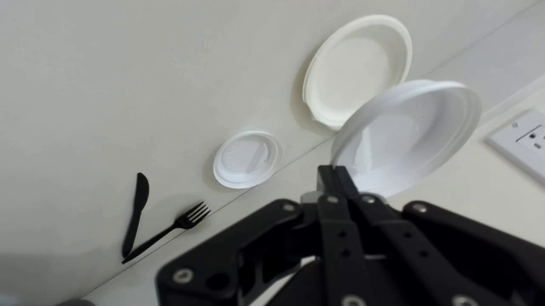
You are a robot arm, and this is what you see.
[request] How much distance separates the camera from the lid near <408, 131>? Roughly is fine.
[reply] roughly 8 inches
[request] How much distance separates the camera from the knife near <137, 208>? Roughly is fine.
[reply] roughly 16 inches
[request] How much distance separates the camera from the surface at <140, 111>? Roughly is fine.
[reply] roughly 13 inches
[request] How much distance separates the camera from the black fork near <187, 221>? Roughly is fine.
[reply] roughly 17 inches
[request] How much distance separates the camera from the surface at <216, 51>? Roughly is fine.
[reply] roughly 12 inches
